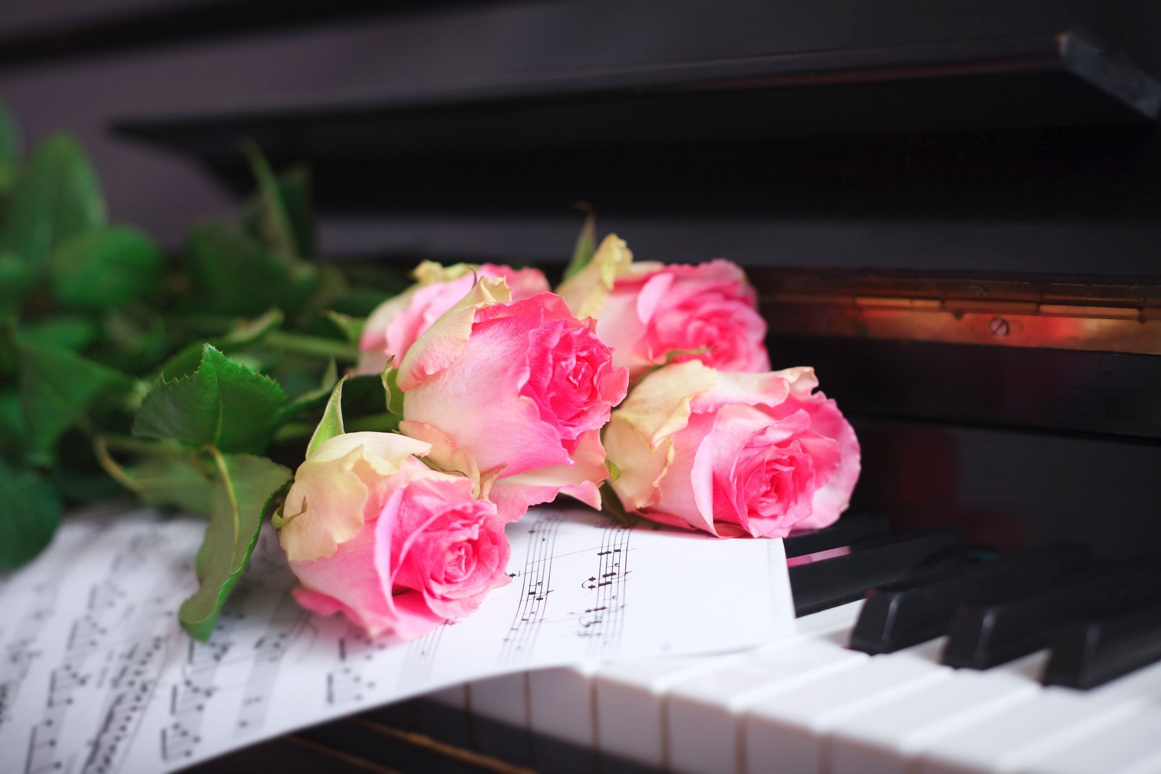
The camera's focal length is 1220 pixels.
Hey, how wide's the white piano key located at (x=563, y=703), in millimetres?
20 millimetres
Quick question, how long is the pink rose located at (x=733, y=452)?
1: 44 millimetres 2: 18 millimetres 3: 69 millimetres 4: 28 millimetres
3: 69 millimetres
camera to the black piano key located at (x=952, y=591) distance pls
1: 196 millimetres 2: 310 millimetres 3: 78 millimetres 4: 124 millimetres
2: 310 millimetres
